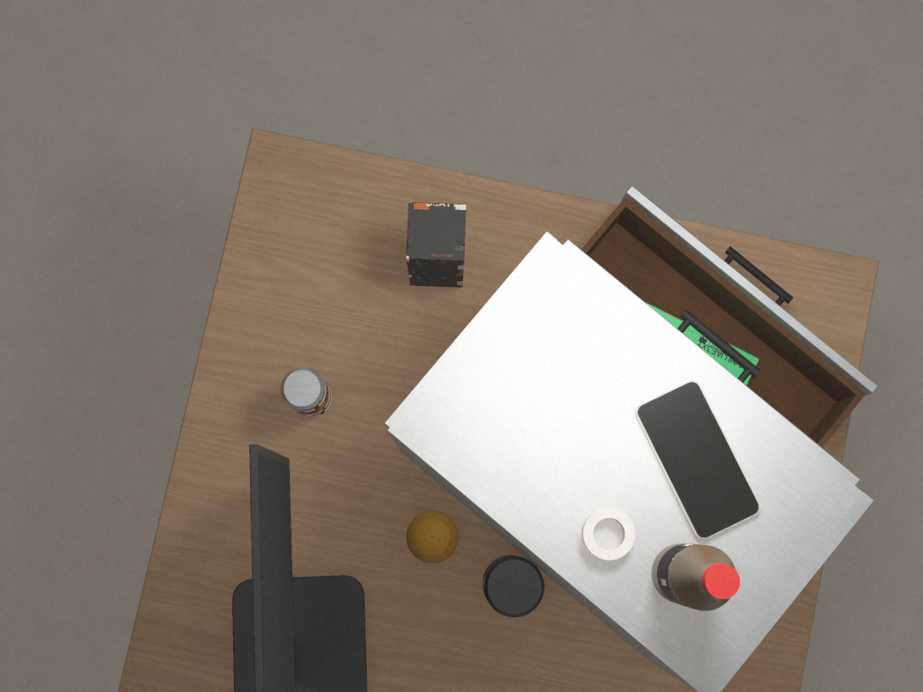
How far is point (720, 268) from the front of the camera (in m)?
1.859

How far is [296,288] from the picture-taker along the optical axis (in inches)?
78.44

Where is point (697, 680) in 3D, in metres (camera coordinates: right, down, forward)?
(0.236, 0.335, 1.503)

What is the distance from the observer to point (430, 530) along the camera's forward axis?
189.5cm

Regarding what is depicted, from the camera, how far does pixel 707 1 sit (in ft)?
9.875

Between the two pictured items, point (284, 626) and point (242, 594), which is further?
point (242, 594)

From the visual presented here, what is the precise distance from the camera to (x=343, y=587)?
6.351 feet

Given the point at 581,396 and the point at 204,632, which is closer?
the point at 581,396

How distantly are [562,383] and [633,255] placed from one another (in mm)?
490

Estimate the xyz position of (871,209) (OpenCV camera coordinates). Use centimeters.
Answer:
(80.8, -26.9, 296.2)

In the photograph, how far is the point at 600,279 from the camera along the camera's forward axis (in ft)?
5.088

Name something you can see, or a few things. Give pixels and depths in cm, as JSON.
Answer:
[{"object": "bottle", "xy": [695, 576], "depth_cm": 133.3}, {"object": "can", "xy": [513, 586], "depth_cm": 183.9}]

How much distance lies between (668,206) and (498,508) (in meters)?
1.548

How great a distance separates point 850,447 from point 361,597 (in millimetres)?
1316

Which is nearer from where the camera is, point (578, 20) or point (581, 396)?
point (581, 396)

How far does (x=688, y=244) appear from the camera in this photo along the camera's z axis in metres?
1.866

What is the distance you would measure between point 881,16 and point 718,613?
6.091 feet

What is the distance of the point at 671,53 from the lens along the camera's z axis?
9.830ft
